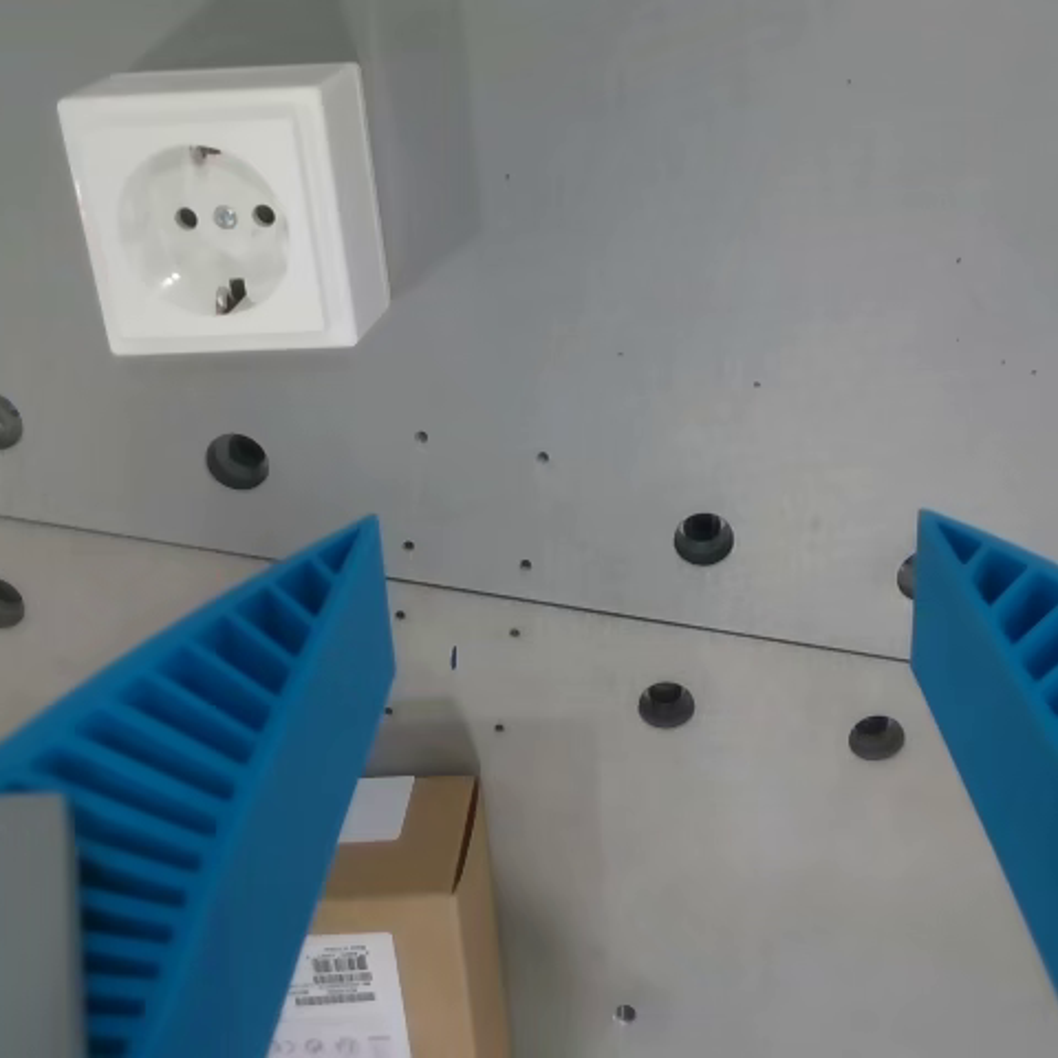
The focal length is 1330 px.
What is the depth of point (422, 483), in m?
0.399
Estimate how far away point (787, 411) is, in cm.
38.8
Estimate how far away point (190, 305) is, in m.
0.328
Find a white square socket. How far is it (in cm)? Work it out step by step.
Position in the image: (225, 181)
Endpoints: (84, 222), (376, 198)
Apparent size = √((376 - 84)² + (222 - 198)²) = 293 px
True size ≈ 7.1 cm
Distance from the camera = focal length · true size / apparent size = 1330 · 7.1 / 293 = 32.2 cm
